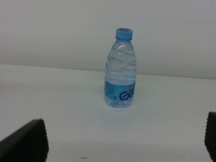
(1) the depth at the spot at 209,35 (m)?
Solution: About 0.591 m.
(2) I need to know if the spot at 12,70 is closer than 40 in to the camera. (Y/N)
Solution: Y.
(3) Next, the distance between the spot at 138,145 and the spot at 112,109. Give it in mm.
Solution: About 114 mm.
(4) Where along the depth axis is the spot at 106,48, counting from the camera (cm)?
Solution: About 62.1 cm.
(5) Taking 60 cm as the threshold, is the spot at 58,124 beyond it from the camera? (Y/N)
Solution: N.
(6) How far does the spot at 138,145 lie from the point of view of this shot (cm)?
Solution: About 35.5 cm.
